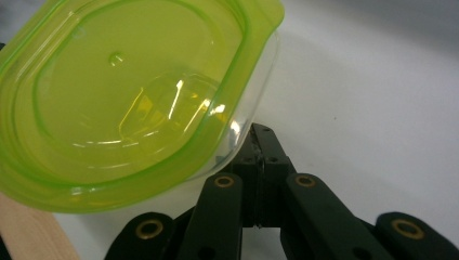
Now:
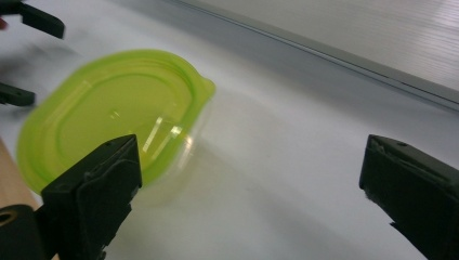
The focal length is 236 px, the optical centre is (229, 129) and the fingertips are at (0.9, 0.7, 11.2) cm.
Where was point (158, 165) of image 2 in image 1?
[195, 146]
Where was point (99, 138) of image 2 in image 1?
[97, 97]
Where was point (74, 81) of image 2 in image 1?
[53, 14]
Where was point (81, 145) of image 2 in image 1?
[75, 110]
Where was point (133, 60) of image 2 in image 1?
out of view
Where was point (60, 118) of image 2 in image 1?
[37, 69]
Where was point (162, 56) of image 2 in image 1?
out of view
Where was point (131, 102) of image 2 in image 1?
[142, 42]
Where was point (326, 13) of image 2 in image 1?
out of view
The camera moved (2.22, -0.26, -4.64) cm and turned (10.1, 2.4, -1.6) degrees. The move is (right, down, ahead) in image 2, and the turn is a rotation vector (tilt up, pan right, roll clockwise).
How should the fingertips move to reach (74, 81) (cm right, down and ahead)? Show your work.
Same point in image 1: (53, 14)
Lens distortion: small
Corrected for the turn = (53, 14) rotated by (-10.1, -2.4, 1.6) degrees = (53, 55)
Disparity in y = 55 - 81 = -26 px
Pixels from centre = 55 - 129 = -74 px
Depth = (focal length * move down - pixels from centre * move ahead) / disparity = (236 * (-0.26) - (-74) * (-4.64)) / (-26) = (-61.36 - 343.36) / (-26) = -404.72 / (-26) = 15.6 cm
Right of the camera = (x - centre x) * depth / focal length = (74 - 229) * 15.6 / 236 = -10.2 cm
Down from the camera = (y - centre y) * depth / focal length = (81 - 129) * 15.6 / 236 = -3.2 cm
Offset = (right, down, depth) - fingertips = (-10.2, -3.2, 15.6) - (0.9, 0.7, 11.2) = (-11.1, -3.9, 4.4) cm
Would closing now pinch that exact spot? no
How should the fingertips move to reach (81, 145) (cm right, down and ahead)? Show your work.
Same point in image 1: (75, 110)
Lens distortion: small
Corrected for the turn = (75, 110) rotated by (-10.1, -2.4, 1.6) degrees = (61, 147)
Disparity in x = 61 - 81 = -20 px
Pixels from centre = 61 - 229 = -168 px
Depth = (focal length * move right - pixels from centre * move ahead) / disparity = (236 * 2.22 - (-168) * (-4.64)) / (-20) = (523.92 - 779.52) / (-20) = -255.6 / (-20) = 12.8 cm
Right of the camera = (x - centre x) * depth / focal length = (81 - 229) * 12.8 / 236 = -8.0 cm
Down from the camera = (y - centre y) * depth / focal length = (145 - 129) * 12.8 / 236 = 0.9 cm
Offset = (right, down, depth) - fingertips = (-8.0, 0.9, 12.8) - (0.9, 0.7, 11.2) = (-8.9, 0.2, 1.6) cm
Would closing now pinch that exact spot? no
